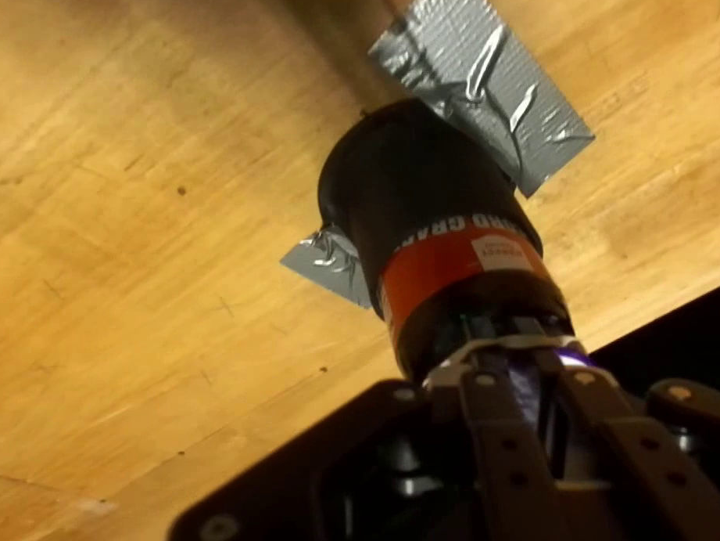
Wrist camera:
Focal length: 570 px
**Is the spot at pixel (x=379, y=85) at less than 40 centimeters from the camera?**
Yes.

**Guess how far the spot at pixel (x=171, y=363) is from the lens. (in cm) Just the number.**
36.8

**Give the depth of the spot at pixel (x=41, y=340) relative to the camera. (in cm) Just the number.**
33.1

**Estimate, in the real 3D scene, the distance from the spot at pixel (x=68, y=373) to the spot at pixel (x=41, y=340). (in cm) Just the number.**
3.5

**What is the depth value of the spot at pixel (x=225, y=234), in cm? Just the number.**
29.9

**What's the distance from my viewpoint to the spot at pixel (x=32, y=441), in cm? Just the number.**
40.2

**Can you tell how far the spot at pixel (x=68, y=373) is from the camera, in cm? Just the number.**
35.7

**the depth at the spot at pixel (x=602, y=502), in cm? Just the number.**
9.0

